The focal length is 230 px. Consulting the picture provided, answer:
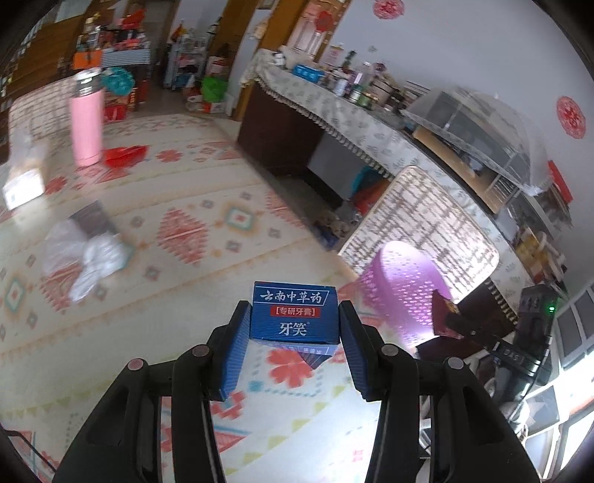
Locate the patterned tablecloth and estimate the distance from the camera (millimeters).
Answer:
(178,289), 231 millimeters

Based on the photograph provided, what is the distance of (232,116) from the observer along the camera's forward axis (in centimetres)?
246.0

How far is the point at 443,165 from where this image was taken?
2.573ft

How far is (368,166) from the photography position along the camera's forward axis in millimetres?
1315

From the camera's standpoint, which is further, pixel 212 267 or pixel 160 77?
pixel 160 77

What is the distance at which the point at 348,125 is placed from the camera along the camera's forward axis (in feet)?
3.19

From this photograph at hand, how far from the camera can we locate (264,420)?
17.5cm

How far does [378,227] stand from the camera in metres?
0.68

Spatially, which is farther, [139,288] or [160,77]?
[160,77]

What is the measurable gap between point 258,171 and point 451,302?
0.41 metres

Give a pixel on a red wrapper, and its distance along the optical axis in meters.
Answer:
[124, 154], 0.306 meters

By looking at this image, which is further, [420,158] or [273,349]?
[420,158]

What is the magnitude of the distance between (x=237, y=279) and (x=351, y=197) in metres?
1.26

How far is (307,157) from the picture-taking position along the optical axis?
6.030 ft

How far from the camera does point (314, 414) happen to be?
0.637 ft

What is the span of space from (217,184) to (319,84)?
1.07 meters

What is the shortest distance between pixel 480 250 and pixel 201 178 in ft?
2.36

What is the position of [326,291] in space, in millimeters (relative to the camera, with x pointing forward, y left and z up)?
(116, -16, -23)

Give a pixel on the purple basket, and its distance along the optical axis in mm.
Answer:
[401, 286], 508 mm

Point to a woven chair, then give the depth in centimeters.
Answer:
[420,219], 59.1 centimeters

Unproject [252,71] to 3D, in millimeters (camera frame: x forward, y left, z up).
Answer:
(1263, 315, 1268)

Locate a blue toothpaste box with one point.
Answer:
(295, 312)

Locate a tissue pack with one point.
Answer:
[24, 182]
